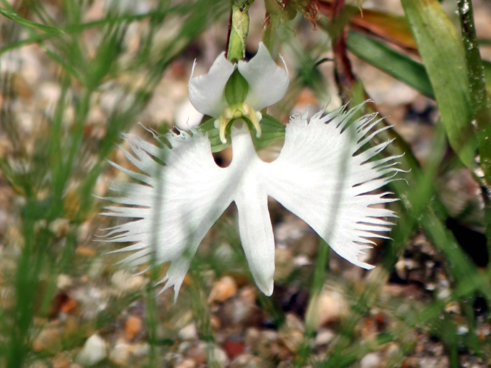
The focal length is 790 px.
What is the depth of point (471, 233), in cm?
9.1
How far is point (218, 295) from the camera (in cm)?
9.6
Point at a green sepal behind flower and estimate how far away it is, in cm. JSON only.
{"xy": [236, 89], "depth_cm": 7.9}
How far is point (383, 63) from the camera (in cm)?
9.3
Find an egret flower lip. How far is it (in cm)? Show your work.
Position in the image: (249, 182)
Opposite edges: (102, 213), (399, 169)
Span in pixels = √((399 - 102)² + (213 - 169)²) = 300 px
Physical span ≈ 2.9 cm
Depth = focal length · physical span / span in pixels = 790 · 2.9 / 300 = 7.6 cm
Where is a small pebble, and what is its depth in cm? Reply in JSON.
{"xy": [328, 308], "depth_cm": 9.2}
